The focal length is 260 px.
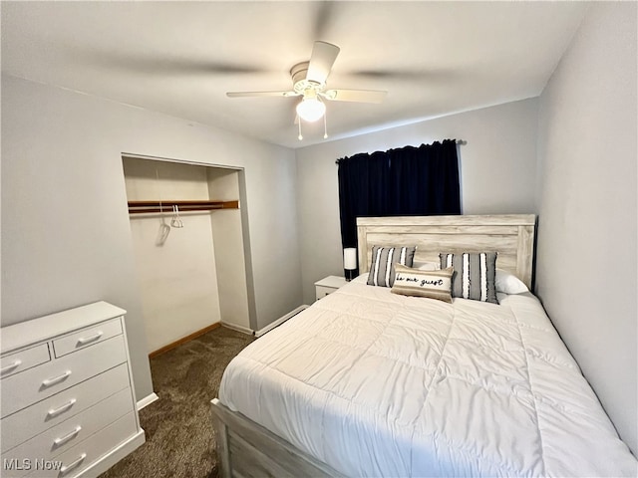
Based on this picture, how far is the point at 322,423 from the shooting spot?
107 centimetres

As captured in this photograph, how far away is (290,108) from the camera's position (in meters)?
2.15

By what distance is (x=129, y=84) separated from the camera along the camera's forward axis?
165 centimetres

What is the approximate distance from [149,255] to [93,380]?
146 cm

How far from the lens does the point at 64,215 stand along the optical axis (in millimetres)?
1664

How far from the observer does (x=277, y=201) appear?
3.38 meters

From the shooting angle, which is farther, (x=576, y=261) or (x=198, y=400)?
(x=198, y=400)

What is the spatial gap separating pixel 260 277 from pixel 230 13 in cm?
254

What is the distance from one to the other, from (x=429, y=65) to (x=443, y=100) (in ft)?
2.26

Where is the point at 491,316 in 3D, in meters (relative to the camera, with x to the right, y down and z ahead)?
(1.18, 0.53, 1.75)

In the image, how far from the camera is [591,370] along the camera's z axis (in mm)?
1145

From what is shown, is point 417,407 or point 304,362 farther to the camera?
point 304,362

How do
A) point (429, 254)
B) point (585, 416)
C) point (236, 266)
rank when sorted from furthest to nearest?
point (236, 266), point (429, 254), point (585, 416)

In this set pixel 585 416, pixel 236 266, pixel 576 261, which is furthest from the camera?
pixel 236 266

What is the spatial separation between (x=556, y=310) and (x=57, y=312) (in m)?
3.22

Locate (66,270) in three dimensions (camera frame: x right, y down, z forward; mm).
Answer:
(-1663, 207, 1680)

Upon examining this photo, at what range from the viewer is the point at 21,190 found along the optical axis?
59.2 inches

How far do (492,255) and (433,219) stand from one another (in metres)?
0.66

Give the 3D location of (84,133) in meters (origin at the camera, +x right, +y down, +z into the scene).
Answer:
(-1.61, -0.72, 1.75)

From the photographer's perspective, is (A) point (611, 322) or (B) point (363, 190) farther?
(B) point (363, 190)

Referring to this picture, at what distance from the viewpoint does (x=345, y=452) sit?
1005 millimetres

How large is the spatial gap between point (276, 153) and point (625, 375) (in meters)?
3.34

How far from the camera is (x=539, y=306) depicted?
6.23ft
